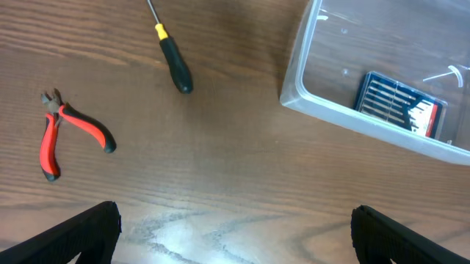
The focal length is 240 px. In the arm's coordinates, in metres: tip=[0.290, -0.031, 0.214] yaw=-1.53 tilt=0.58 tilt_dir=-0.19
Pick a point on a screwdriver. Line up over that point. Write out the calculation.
Screwdriver: at (180, 72)
Spot straight below the gripper: (210, 176)
Gap right in the picture ≈ -0.043 m
Gap up in the picture ≈ 0.133 m
Picture right, in the arm's axes = (cos(yaw), sin(yaw)) = (cos(-1.53), sin(-1.53)) = (0.041, -0.999)
Picture up, in the arm's axes = (-sin(yaw), cos(yaw)) = (0.999, 0.041)
Move = gap right × picture right + gap up × picture up = -0.043 × (0.041, -0.999) + 0.133 × (0.999, 0.041) = (0.131, 0.048) m
New position = tip + move = (0.290, -0.031) + (0.131, 0.048) = (0.421, 0.017) m
Distance to move = √(0.131² + 0.048²) = 0.140 m
Lined up before moving (within 0.02 m)? 0.140 ≥ 0.02, so no
